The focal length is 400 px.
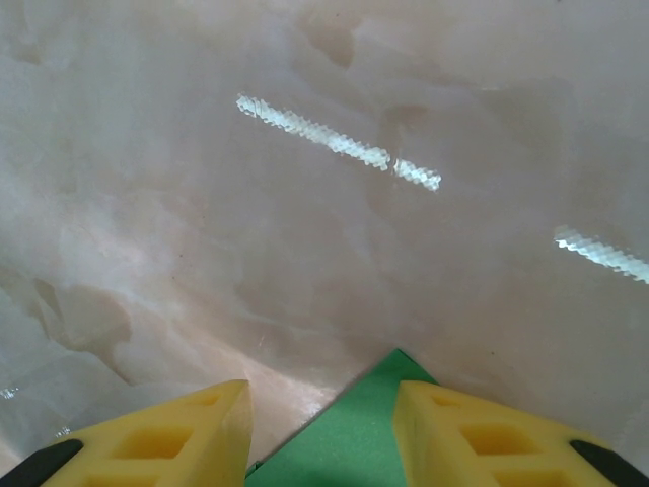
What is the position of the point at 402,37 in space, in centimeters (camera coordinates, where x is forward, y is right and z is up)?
(7.4, 1.4, 3.9)

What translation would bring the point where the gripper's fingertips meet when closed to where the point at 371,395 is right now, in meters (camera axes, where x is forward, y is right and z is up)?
(0.000, 0.010, 0.001)

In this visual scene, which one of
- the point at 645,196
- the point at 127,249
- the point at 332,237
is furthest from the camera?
the point at 127,249

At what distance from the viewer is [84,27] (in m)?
0.097

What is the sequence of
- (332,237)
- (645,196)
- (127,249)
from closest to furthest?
(645,196) < (332,237) < (127,249)

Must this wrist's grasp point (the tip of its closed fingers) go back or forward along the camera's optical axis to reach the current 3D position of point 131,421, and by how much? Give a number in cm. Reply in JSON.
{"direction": "back", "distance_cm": 2.3}

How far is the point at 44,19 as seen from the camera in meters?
0.101

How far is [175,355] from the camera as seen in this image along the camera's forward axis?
0.112 metres

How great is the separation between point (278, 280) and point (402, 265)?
0.030 meters

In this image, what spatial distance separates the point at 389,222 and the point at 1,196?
0.395 ft

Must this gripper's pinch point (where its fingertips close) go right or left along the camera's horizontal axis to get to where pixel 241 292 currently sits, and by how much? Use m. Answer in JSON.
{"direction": "left", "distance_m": 0.021}

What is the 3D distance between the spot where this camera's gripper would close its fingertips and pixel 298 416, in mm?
14

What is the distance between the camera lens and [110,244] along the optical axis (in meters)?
0.111

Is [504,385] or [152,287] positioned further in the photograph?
[152,287]

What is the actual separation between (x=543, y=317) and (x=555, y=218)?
19 millimetres

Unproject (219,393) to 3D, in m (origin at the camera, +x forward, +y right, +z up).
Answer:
(0.082, -0.022, -0.030)

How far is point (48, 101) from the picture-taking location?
0.107 meters

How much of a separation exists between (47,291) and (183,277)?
0.180 feet

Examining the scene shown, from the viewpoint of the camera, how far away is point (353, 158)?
0.270 ft

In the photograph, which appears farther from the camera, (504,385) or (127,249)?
(127,249)

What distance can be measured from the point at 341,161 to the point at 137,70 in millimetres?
56

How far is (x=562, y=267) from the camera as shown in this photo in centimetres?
7.4

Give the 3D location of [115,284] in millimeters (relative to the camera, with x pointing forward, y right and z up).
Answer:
(114, -60, -11)

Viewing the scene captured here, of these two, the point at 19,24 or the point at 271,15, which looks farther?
the point at 19,24

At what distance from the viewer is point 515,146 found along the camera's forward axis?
0.072 meters

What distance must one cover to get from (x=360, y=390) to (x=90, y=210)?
87 millimetres

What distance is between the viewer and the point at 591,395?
7.7 cm
